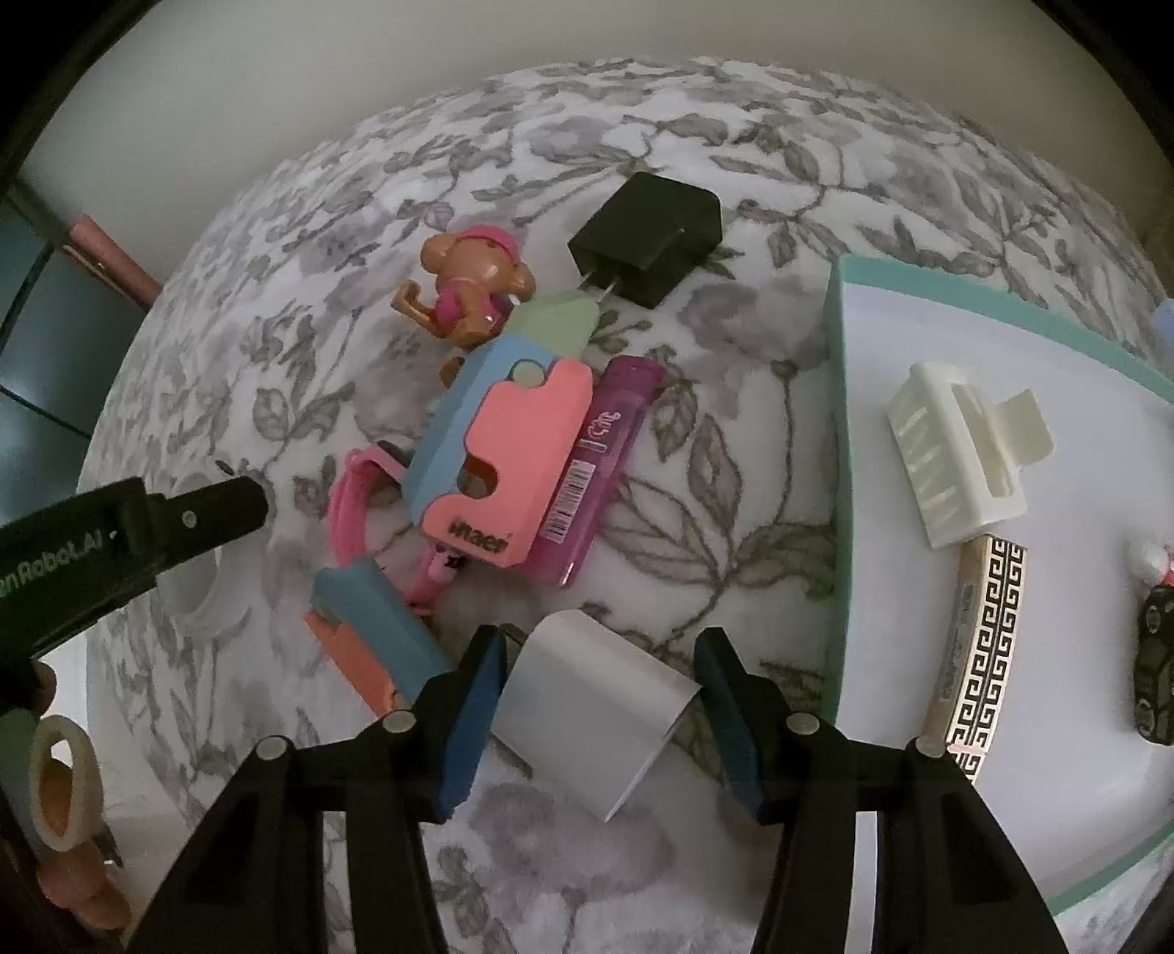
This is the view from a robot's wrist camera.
- To grasp the purple tube @ (629, 382), what opening width is needed?
- 16 millimetres
- Which sits in front relative to the camera, the purple tube @ (629, 382) or the white charger block @ (588, 707)?
- the white charger block
- Distance, the purple tube @ (629, 382) to the white charger block @ (588, 707)?
- 96 millimetres
